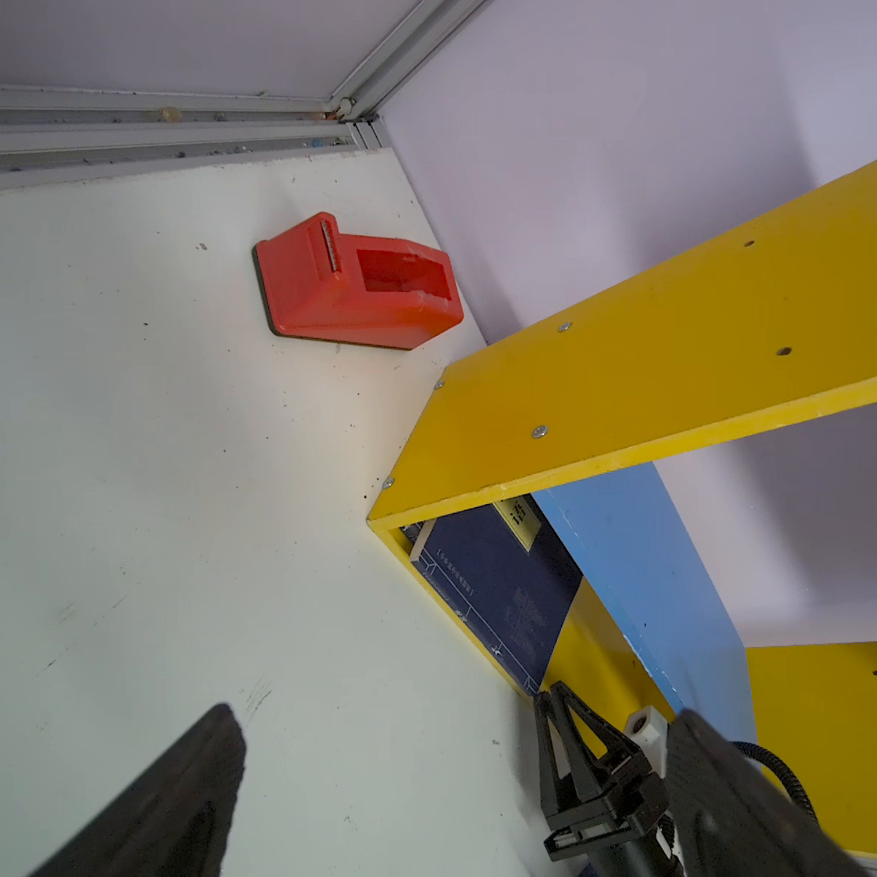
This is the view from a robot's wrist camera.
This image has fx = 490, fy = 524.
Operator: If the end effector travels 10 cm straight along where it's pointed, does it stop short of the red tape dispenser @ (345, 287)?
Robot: Yes
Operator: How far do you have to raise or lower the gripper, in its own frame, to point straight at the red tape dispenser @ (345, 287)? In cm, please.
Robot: 3.1 cm up
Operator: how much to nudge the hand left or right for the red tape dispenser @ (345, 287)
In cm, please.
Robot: 7.0 cm left
